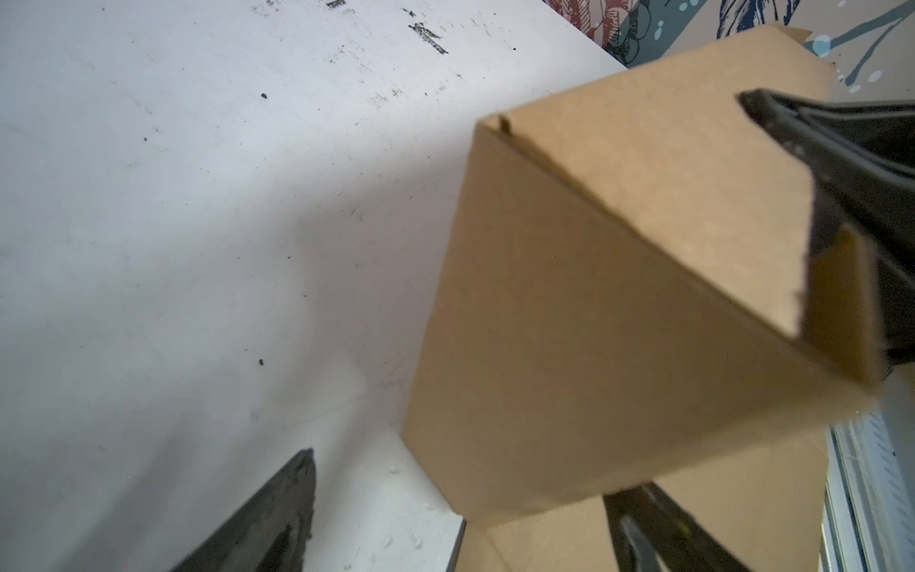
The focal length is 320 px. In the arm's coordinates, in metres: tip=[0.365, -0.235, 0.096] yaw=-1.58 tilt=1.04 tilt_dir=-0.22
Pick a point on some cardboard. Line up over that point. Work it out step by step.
Cardboard: at (627, 156)
Where the gripper would land: (397, 473)
Offset right in the picture ≈ 0.005 m
Offset up in the picture ≈ 0.040 m
Picture right, in the arm's axes = (cos(yaw), sin(yaw)) = (cos(-1.58), sin(-1.58)) = (-0.009, -1.000)
Picture up, in the arm's axes = (-sin(yaw), cos(yaw)) = (1.000, -0.009)
Move = offset right × picture right + offset up × picture up = 0.005 × (-0.009, -1.000) + 0.040 × (1.000, -0.009) = (0.040, -0.005) m
Target = tip + move = (0.365, -0.235) + (0.040, -0.005) = (0.405, -0.240) m
Distance to move = √(0.040² + (-0.005)²) = 0.040 m
Lined up before the move (within 0.02 m)? 0.040 ≥ 0.02, so no
